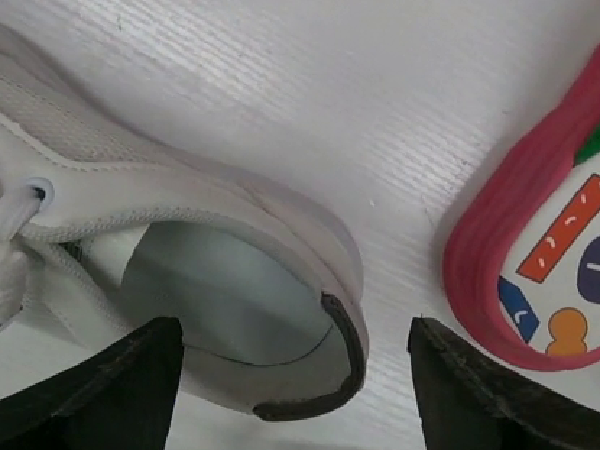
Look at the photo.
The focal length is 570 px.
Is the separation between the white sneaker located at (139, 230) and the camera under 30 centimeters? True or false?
True
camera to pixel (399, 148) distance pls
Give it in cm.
About 23.0 centimeters
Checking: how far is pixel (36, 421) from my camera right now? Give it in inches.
About 3.2 inches
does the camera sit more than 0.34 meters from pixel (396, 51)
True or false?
False
